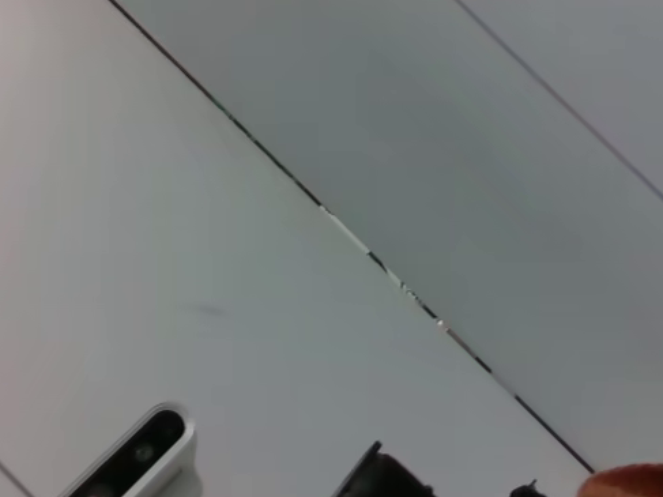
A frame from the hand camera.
Could you tell me how far apart the spot at pixel (252, 75) and the spot at pixel (474, 354) really are? approximately 40.3cm
Estimate how far from the lens the spot at pixel (228, 229) is. approximately 95.2cm
What's the depth of the spot at pixel (289, 278) in this frame? approximately 94.9cm
How far is the spot at pixel (102, 353) from the spot at pixel (226, 40)? approximately 35.9cm
What is the distance between the camera and the spot at pixel (102, 353)? approximately 89.0cm
Let me know whether the spot at pixel (252, 75) is farther from the camera than 50cm. yep
